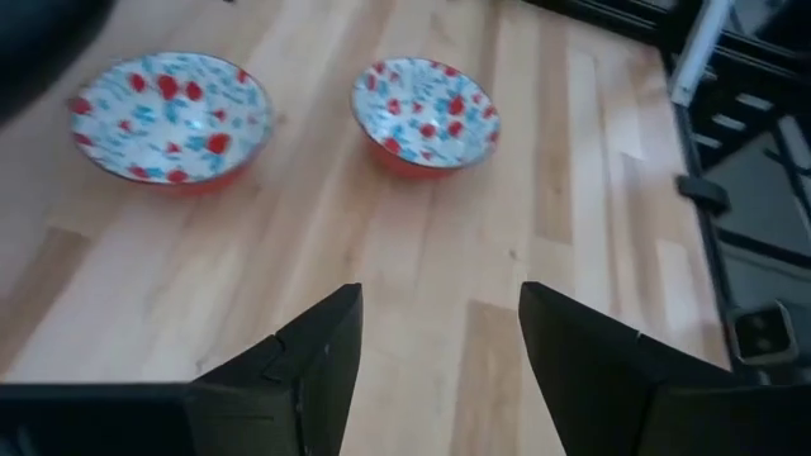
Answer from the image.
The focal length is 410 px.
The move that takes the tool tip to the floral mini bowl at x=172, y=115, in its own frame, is 194 mm left, 32 mm up and 232 mm forward.
